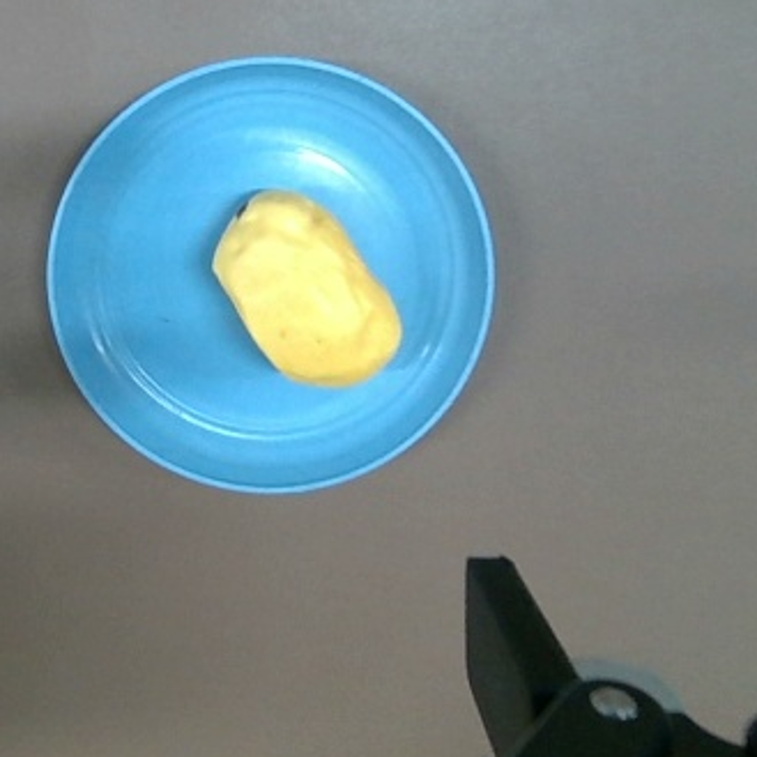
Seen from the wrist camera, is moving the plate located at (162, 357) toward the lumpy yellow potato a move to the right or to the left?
right

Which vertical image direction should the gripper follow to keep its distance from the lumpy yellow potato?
down

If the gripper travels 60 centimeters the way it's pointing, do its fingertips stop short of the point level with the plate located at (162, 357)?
no

